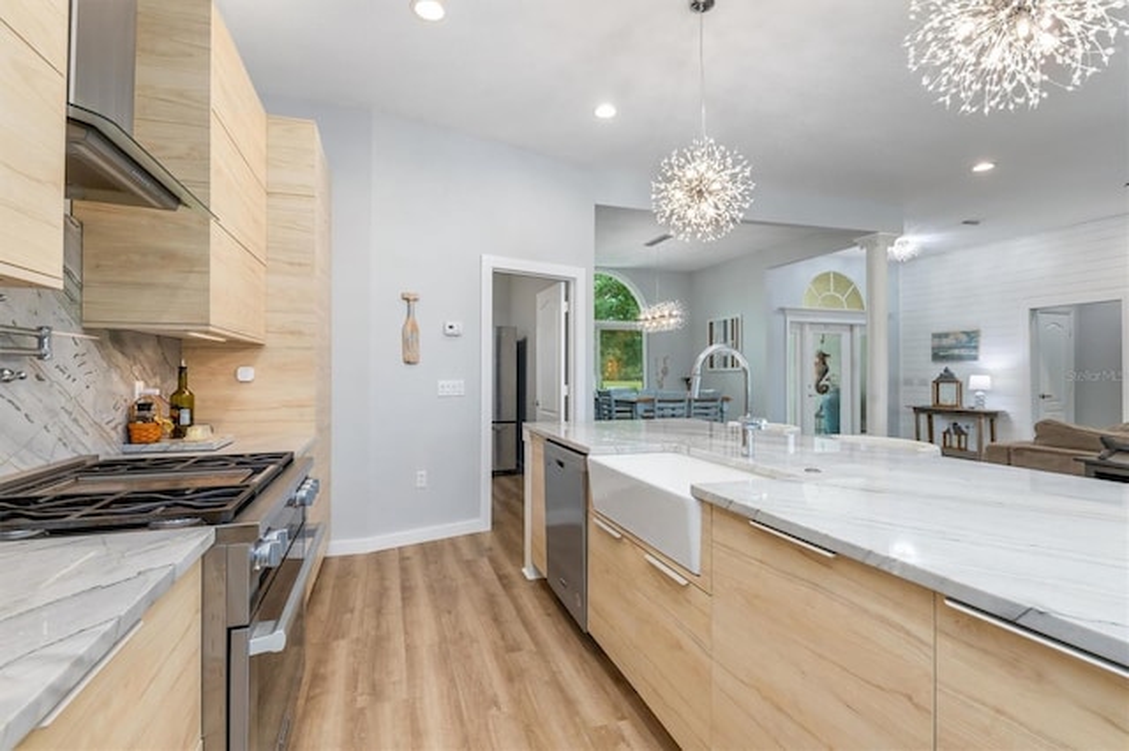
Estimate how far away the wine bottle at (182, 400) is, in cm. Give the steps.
Opposite edges: (182, 362), (182, 438)
Physical span ≈ 34.7 cm
Apparent span = 438 − 362 = 76 px
Focal length ≈ 510 px
Distance from the camera = focal length × physical span / apparent span = 510 × 34.7 / 76 = 232.9 cm
